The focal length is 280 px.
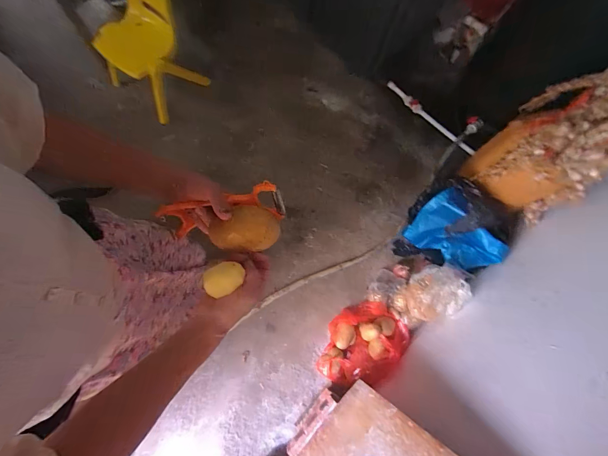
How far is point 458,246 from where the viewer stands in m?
1.203

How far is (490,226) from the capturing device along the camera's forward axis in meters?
1.085

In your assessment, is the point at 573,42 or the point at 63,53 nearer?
the point at 573,42

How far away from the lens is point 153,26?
1201 mm

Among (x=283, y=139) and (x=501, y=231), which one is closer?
(x=501, y=231)

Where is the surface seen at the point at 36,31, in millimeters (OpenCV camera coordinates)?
(-1406, -1033, 1470)

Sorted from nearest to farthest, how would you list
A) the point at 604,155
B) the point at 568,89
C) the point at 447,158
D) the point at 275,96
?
the point at 604,155, the point at 568,89, the point at 447,158, the point at 275,96

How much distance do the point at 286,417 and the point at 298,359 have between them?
0.712 feet

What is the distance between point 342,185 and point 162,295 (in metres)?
1.028

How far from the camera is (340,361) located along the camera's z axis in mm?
1107

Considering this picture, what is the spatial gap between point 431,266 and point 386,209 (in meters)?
0.356

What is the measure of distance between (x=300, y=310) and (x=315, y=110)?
3.430ft

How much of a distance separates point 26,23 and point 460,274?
2.431 meters

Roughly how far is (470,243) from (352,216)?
513 mm

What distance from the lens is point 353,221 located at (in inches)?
53.26

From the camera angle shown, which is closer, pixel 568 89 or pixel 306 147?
pixel 568 89

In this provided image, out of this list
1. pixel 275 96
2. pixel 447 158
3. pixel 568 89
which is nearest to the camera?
pixel 568 89

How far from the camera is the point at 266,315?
1239 millimetres

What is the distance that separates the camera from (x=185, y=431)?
109.2cm

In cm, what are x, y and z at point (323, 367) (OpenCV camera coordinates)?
(7.7, 56.4, 113.2)

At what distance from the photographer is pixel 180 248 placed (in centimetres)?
70.5

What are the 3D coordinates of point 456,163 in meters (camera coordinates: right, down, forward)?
(0.783, -0.334, 1.438)

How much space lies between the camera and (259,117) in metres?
1.517
